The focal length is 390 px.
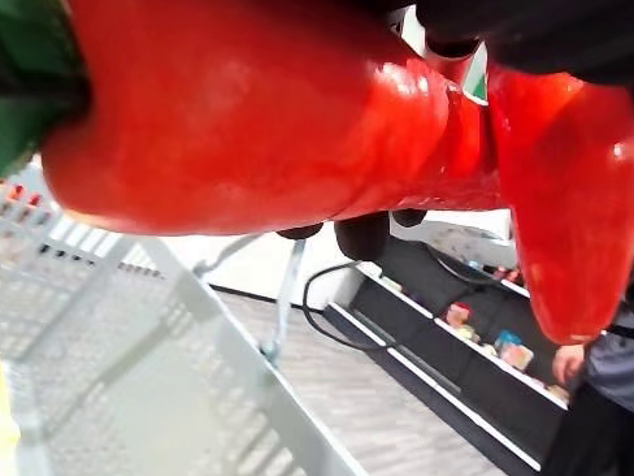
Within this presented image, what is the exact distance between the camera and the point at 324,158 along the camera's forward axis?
0.064 meters

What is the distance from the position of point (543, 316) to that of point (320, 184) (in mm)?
108

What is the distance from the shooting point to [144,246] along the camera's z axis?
336 millimetres

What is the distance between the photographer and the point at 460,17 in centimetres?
5.9

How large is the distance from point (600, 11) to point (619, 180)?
60mm

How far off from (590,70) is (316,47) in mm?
44

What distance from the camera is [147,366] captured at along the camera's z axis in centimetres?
29.7

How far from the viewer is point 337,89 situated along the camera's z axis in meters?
0.061

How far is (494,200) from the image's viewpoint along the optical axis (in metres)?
0.143

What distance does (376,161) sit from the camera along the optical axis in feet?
0.244

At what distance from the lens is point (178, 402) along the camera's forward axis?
27.3 centimetres

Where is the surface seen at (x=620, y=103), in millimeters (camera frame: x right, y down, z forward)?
(72, -32, 88)

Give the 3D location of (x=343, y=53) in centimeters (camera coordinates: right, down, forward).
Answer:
(0.4, -2.9, 6.2)

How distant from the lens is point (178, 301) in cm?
30.5

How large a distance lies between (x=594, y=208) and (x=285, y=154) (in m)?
0.086

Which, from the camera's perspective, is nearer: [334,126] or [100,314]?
[334,126]

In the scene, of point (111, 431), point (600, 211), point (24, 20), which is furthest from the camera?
point (111, 431)

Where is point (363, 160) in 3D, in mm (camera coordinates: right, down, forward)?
(8, -14, 70)

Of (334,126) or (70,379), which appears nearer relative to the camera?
(334,126)

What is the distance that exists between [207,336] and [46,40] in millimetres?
258

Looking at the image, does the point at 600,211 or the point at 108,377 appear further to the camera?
the point at 108,377

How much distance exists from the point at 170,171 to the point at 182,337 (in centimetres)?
26.6

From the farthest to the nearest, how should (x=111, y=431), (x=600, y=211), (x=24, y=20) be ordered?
(x=111, y=431) → (x=600, y=211) → (x=24, y=20)
